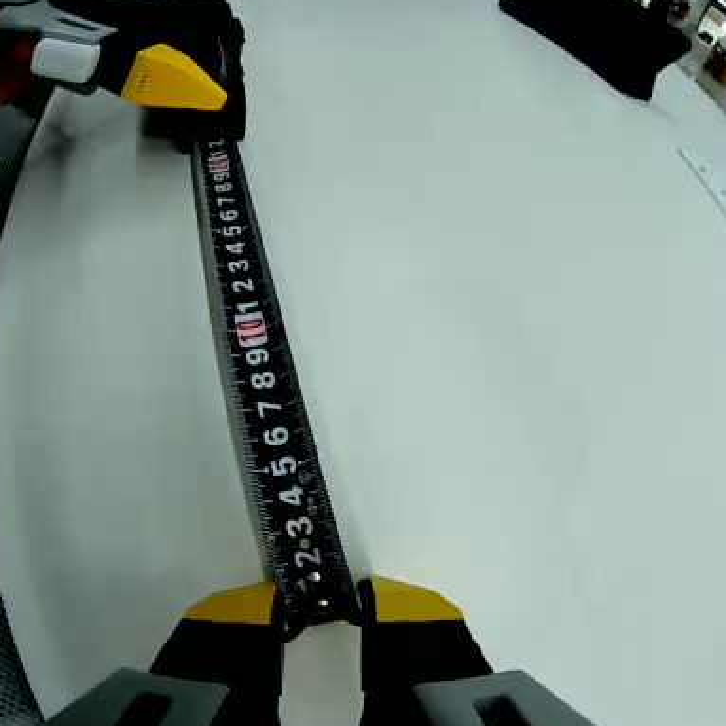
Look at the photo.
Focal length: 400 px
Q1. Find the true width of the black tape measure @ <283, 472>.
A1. 0.023 meters

